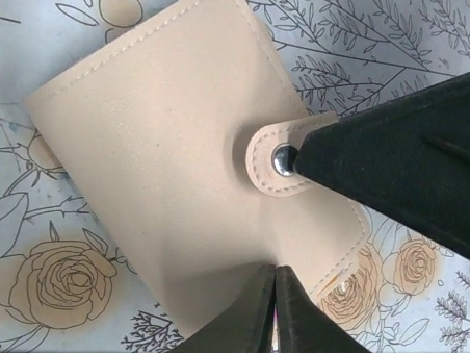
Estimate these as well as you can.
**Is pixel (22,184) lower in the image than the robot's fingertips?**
no

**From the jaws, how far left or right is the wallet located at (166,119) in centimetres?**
3 to the left

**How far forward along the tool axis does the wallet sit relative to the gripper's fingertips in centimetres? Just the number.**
2

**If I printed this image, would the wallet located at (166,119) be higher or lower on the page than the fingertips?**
higher

